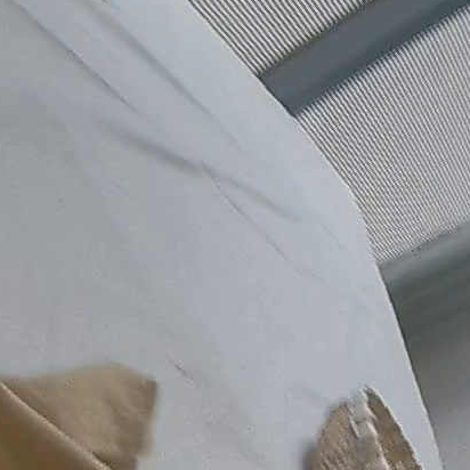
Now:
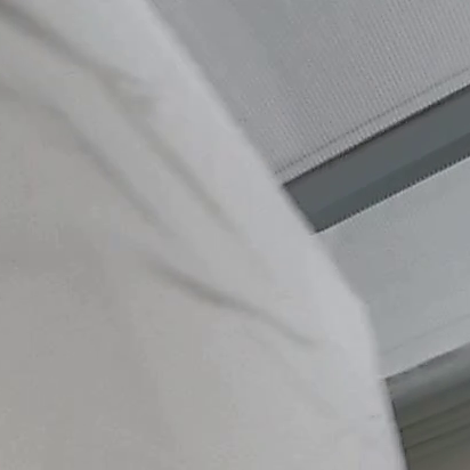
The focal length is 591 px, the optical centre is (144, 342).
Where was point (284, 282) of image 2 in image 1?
[261, 157]
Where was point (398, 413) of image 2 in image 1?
[392, 283]
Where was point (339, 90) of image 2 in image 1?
out of view
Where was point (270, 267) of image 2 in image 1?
[246, 142]
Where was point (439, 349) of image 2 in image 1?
[438, 226]
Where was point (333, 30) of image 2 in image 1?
out of view
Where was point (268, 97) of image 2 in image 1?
out of view
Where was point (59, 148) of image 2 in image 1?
[12, 29]
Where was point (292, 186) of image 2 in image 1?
[269, 72]
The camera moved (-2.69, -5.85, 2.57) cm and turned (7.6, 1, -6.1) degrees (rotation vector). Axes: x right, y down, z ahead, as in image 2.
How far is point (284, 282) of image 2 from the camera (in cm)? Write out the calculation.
Same point in image 1: (261, 157)
Lens distortion: too large to triangulate
Estimated depth ~ 94.3 cm
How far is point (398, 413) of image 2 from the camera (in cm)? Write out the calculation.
Same point in image 1: (392, 283)
Lens distortion: too large to triangulate
Estimated depth ~ 182.8 cm
